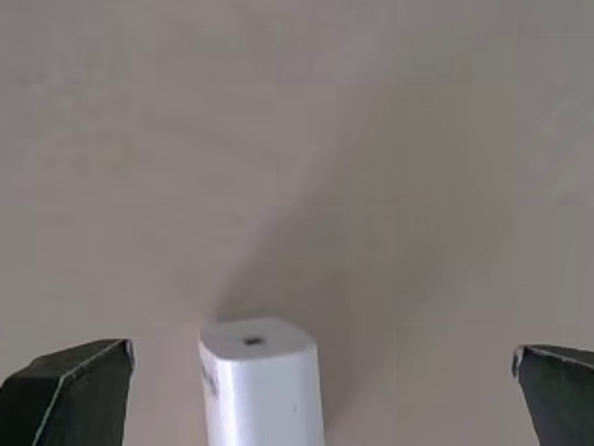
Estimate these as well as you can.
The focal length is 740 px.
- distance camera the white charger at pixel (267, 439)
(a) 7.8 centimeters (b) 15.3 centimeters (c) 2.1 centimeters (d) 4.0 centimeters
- b
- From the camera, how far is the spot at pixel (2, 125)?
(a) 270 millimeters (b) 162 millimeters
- b
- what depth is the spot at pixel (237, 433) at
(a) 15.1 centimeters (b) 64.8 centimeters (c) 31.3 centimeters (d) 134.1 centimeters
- a
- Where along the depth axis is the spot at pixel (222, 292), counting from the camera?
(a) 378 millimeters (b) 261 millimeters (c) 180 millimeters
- c
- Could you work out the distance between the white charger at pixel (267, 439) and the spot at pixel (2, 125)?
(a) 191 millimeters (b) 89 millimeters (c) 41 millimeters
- b
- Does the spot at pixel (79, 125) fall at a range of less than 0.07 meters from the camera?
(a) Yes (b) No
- b
